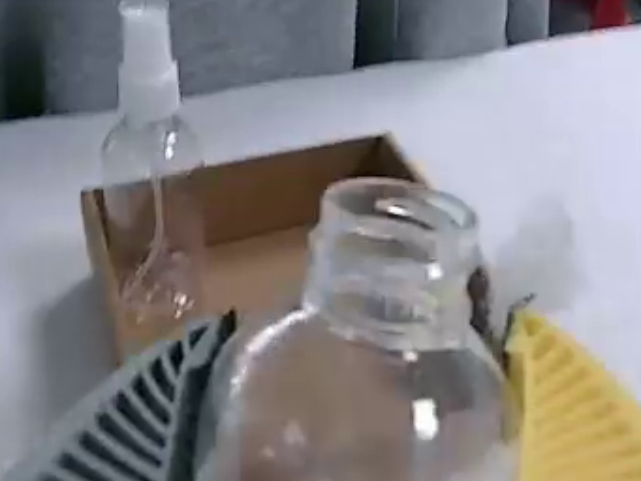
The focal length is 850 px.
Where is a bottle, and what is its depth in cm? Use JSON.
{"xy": [358, 453], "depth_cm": 10.4}
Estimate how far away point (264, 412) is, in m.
0.107
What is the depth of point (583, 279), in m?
0.464
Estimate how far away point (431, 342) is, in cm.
10.8
